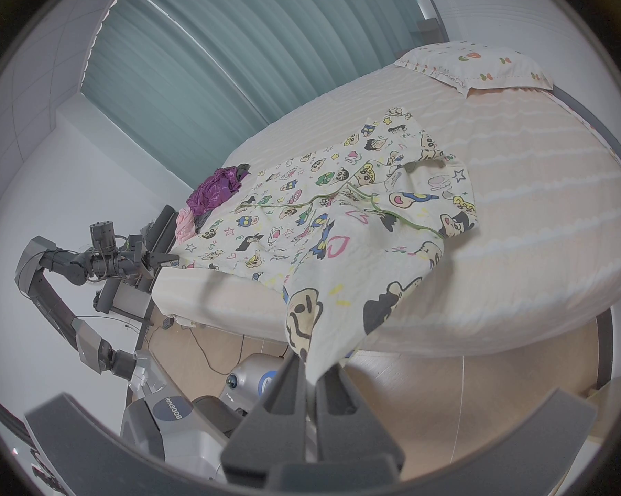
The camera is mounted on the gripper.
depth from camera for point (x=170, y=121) 143.7 cm, roughly.
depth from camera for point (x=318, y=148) 52.2 cm, roughly.
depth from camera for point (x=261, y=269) 30.2 cm, roughly.
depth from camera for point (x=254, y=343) 79.2 cm, roughly.
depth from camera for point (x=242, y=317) 34.9 cm, roughly.
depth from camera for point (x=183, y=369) 96.4 cm, roughly.
